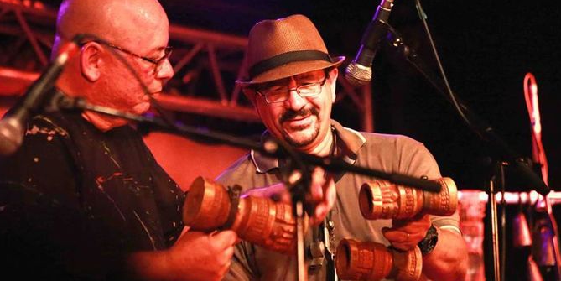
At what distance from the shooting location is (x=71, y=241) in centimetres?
271

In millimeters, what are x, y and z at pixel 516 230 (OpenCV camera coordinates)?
(1575, 598, 5101)

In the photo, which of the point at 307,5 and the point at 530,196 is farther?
the point at 307,5

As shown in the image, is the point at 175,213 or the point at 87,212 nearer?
the point at 87,212

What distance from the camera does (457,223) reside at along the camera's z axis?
358cm

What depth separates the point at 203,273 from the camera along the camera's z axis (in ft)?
8.64

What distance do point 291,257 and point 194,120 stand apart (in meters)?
4.35

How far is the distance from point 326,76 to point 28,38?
3.74m

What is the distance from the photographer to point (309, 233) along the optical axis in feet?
11.6

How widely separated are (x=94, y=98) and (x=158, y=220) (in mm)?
571

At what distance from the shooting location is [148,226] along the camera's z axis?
3105mm

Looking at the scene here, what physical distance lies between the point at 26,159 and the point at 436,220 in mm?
1863

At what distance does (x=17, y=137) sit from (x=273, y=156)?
73 centimetres

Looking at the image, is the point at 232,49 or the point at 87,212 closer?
the point at 87,212

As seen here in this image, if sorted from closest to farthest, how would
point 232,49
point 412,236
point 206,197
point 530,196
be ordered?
point 206,197
point 412,236
point 530,196
point 232,49

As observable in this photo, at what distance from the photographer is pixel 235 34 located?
7946mm

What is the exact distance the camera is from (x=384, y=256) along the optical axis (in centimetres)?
296

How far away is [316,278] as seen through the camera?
3.52 meters

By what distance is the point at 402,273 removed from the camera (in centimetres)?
299

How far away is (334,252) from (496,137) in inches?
35.0

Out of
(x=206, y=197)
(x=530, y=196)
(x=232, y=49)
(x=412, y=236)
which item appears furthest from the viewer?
(x=232, y=49)

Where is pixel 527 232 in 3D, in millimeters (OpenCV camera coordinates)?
(1626, 606, 5034)

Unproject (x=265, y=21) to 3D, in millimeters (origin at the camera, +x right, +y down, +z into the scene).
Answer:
(-79, -623, 4010)
